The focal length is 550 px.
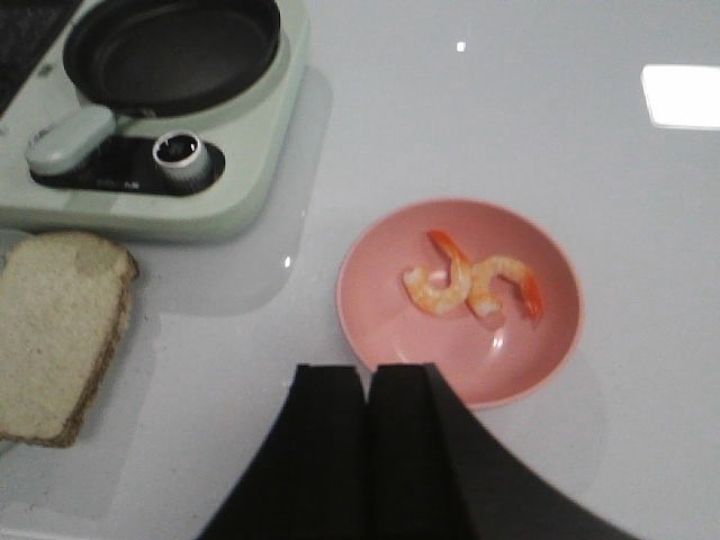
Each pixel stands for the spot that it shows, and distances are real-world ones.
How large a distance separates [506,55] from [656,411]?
319 millimetres

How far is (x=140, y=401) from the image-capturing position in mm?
350

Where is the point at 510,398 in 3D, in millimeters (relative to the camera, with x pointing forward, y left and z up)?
(276, -76, -70)

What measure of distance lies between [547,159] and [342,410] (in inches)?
14.90

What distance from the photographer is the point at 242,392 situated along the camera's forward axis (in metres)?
0.348

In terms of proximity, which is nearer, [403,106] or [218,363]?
[218,363]

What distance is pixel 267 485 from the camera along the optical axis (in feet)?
0.252

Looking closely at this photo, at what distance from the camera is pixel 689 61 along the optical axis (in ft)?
1.565

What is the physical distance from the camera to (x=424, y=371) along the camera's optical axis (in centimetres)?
10.9

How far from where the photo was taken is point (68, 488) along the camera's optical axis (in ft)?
1.067

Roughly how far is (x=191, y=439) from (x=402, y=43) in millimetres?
380

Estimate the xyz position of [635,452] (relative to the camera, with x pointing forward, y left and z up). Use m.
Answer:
(0.315, -0.157, -0.110)

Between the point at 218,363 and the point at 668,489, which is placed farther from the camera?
the point at 218,363

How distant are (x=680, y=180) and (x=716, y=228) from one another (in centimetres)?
4.5

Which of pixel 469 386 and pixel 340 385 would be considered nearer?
pixel 340 385

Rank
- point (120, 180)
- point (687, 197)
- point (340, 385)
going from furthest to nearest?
point (687, 197) > point (120, 180) > point (340, 385)

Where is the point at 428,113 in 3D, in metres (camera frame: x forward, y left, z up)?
(0.462, -0.060, 0.120)

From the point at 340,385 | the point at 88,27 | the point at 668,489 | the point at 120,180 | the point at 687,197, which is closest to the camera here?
the point at 340,385

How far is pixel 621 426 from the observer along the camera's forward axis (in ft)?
1.060

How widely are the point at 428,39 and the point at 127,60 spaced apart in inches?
10.25

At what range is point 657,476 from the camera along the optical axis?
12.12 inches

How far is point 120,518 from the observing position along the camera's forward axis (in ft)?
1.032

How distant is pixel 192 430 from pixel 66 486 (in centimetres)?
7.6
